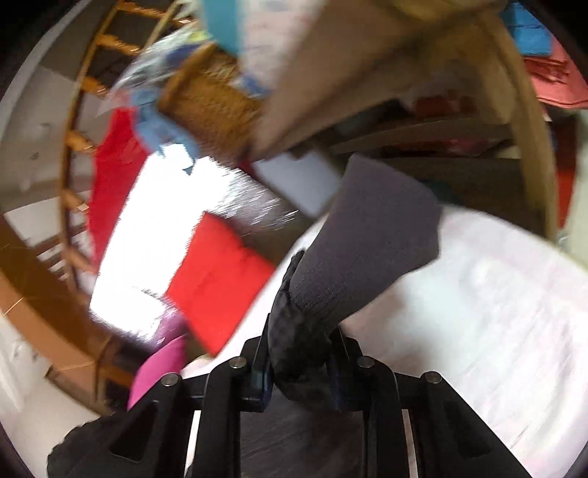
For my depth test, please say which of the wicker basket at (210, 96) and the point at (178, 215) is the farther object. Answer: the point at (178, 215)
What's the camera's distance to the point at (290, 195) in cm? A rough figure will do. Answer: 84 centimetres
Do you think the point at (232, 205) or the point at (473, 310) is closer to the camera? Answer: the point at (473, 310)
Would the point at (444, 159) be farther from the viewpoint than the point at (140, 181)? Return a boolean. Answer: false
